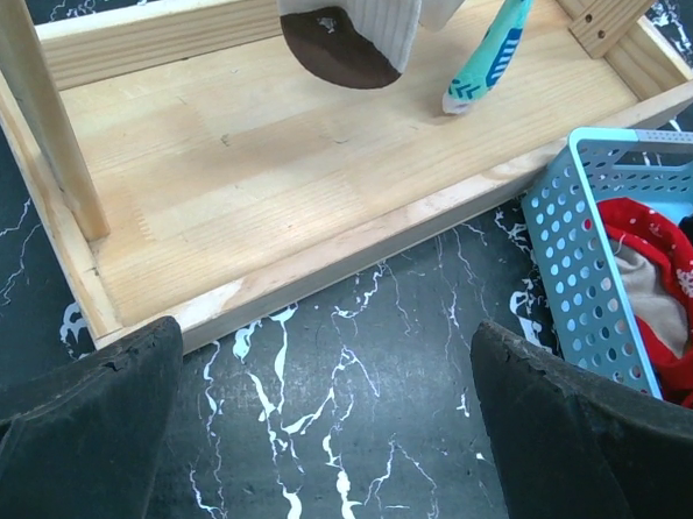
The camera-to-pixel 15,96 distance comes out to 0.20 m.
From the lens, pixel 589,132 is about 0.37 m away.
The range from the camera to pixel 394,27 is 0.22 m.
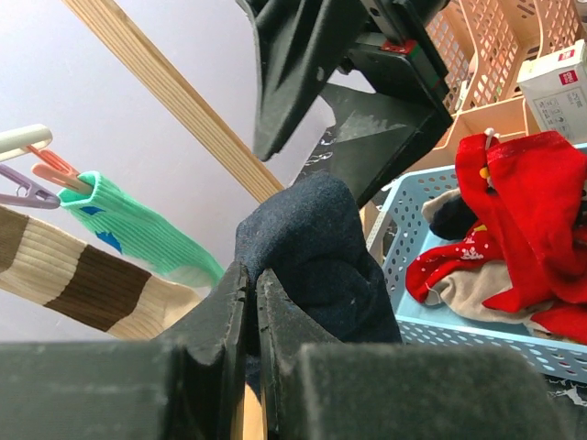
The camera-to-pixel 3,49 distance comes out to 0.59 m.
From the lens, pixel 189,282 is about 0.46 m away.
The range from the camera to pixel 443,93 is 0.22 m.
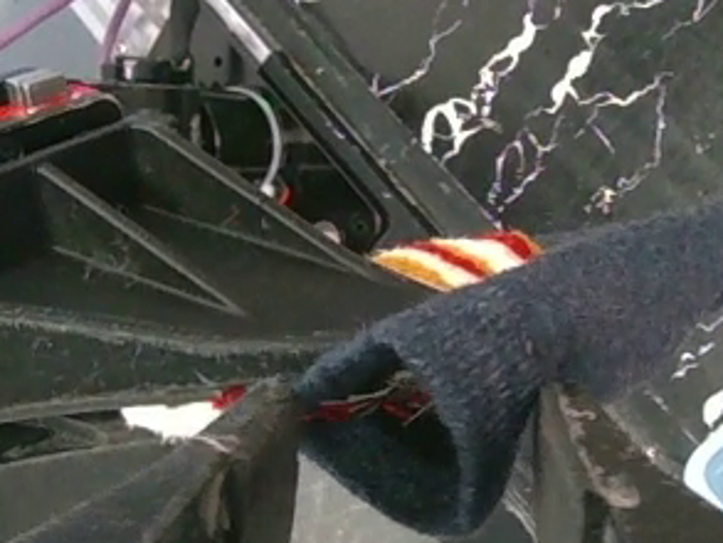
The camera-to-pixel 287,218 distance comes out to 0.19 m.
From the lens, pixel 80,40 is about 0.72 m away.
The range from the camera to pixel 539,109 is 0.53 m.
